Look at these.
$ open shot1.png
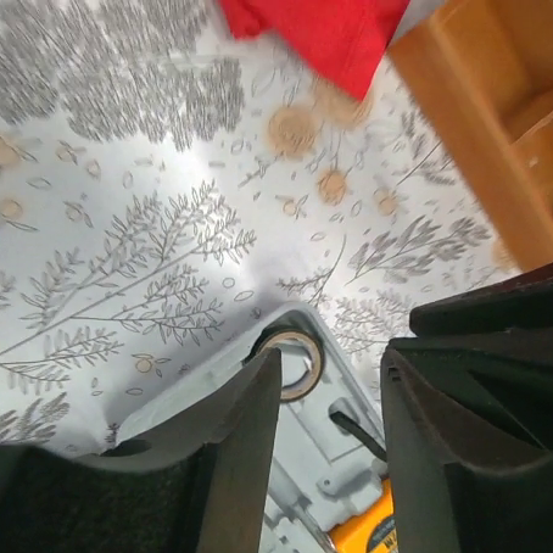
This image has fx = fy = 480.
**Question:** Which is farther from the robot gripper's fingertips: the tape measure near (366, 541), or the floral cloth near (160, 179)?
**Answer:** tape measure

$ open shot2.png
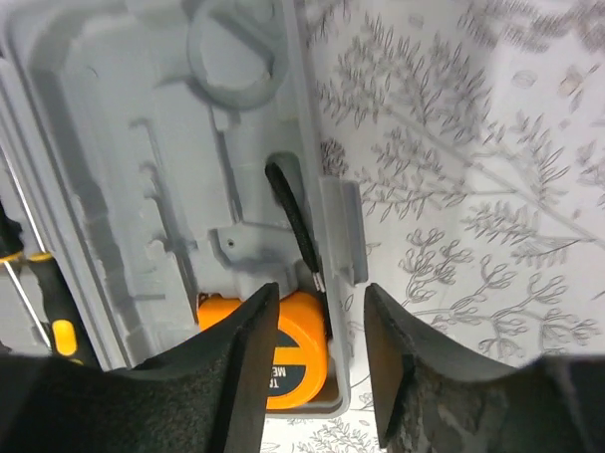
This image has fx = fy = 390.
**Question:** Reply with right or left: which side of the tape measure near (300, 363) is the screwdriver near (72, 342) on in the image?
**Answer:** left

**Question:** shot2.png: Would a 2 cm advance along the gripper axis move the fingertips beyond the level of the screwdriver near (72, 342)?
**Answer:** yes

